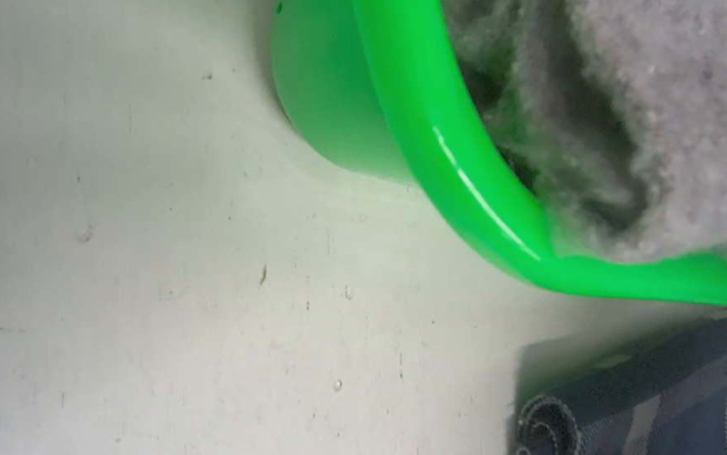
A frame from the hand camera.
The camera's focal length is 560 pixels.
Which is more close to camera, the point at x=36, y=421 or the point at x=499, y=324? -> the point at x=36, y=421
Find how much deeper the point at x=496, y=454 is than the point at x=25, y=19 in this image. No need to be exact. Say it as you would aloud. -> fourteen centimetres
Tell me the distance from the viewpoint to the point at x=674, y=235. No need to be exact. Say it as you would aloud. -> eleven centimetres
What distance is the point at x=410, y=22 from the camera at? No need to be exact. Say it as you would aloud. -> nine centimetres
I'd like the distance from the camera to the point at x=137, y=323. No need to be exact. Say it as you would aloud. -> sixteen centimetres
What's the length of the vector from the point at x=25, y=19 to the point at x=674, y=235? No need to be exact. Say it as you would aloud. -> fifteen centimetres
